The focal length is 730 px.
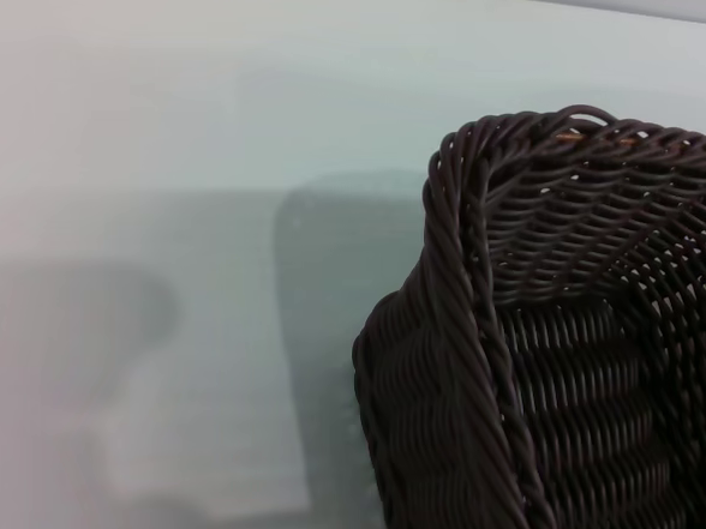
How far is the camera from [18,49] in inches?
12.59

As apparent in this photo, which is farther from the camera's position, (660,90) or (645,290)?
(660,90)

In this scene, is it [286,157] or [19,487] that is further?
[286,157]

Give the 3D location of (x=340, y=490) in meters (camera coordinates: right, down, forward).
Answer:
(-0.005, 0.092, 0.298)

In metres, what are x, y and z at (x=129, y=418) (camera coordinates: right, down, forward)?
(-0.084, 0.058, 0.276)

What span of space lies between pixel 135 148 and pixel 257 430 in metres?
0.134

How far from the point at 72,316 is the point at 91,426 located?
4.4 centimetres

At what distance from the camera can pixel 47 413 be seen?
26.5 centimetres

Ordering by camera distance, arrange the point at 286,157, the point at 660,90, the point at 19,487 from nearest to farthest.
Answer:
the point at 19,487
the point at 286,157
the point at 660,90

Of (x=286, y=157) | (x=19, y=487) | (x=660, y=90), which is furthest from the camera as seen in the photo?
(x=660, y=90)

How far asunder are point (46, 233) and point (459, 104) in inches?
9.24

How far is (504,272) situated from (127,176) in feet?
0.566

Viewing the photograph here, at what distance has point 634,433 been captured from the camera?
1.153 feet

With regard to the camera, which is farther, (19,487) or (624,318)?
(624,318)

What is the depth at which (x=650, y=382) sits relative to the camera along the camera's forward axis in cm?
36.6

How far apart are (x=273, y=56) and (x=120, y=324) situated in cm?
16.5

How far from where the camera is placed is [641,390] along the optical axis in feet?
1.195

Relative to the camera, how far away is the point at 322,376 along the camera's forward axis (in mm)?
316

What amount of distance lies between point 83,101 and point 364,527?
21.7 cm

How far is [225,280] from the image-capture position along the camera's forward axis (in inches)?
12.41

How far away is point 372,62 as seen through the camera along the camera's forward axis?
0.404 metres

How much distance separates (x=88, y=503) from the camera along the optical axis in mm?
259

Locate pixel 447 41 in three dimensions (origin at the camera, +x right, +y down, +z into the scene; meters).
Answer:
(0.056, -0.132, 0.436)
